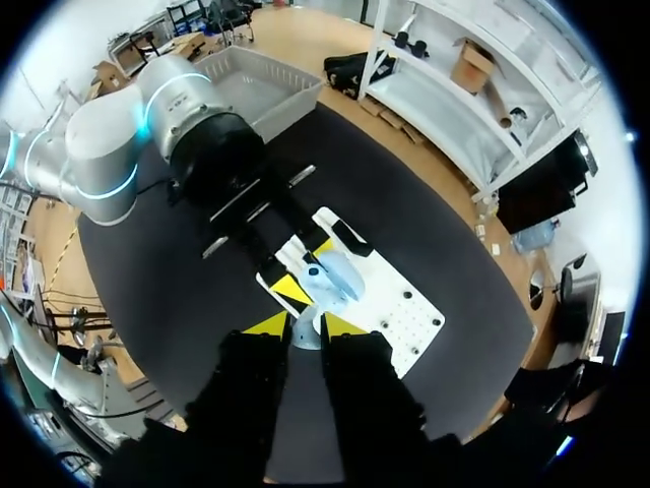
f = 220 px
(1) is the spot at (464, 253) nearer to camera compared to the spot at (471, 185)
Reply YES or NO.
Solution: YES
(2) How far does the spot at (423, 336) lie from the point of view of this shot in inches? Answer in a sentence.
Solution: It's roughly 11.8 in from the lens.
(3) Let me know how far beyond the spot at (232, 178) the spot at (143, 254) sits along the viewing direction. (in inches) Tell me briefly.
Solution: Estimated 6.9 in.
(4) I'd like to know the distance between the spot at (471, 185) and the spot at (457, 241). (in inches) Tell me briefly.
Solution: About 50.8 in apart.
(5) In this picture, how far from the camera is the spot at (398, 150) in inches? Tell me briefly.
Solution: Looks like 49.0 in.
